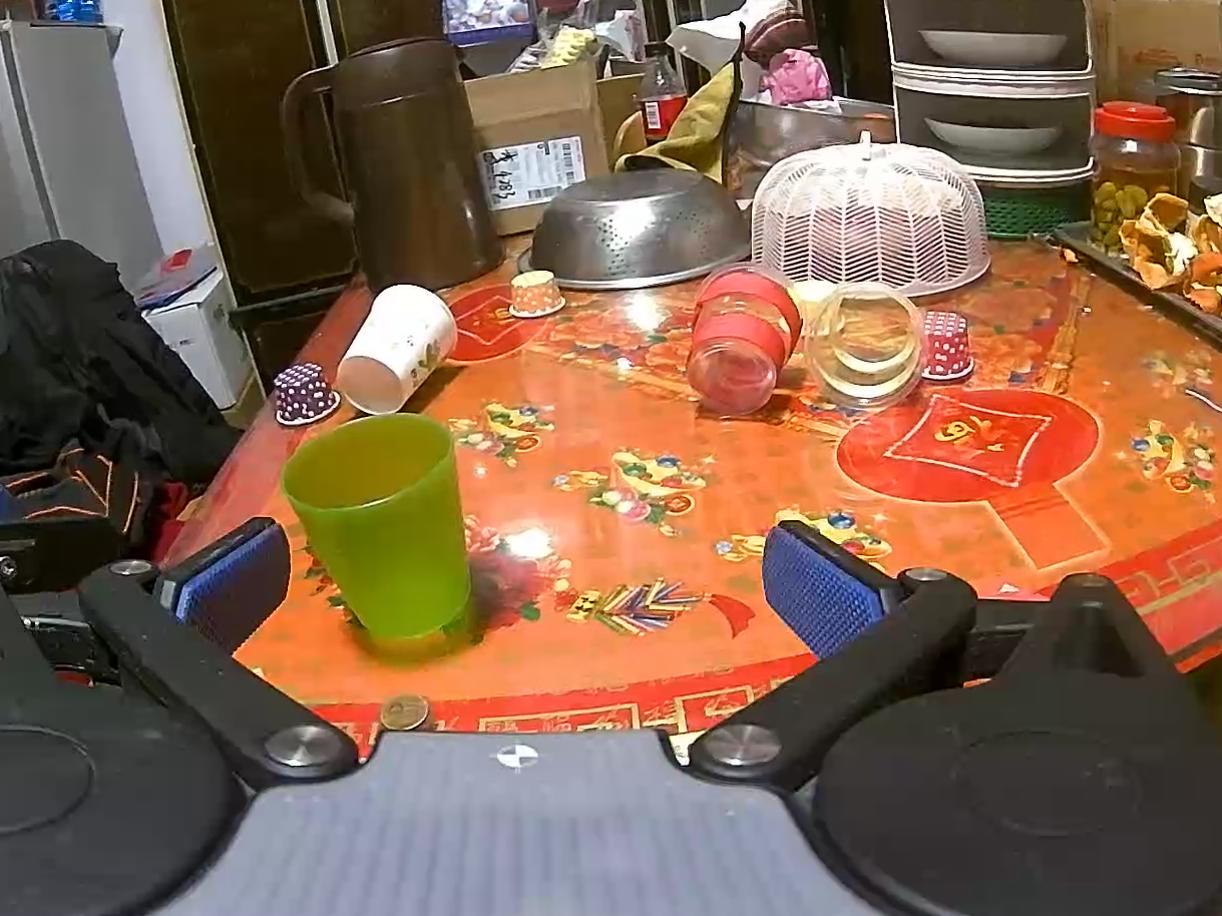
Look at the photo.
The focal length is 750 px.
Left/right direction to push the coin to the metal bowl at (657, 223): right.
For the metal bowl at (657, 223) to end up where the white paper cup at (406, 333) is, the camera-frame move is 20.3cm to the left, 10.5cm down and 17.2cm back.
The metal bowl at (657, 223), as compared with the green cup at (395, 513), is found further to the right in the image.
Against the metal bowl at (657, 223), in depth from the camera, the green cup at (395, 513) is closer.
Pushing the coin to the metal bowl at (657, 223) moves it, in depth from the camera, farther
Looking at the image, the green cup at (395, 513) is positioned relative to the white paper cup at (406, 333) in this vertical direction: down.
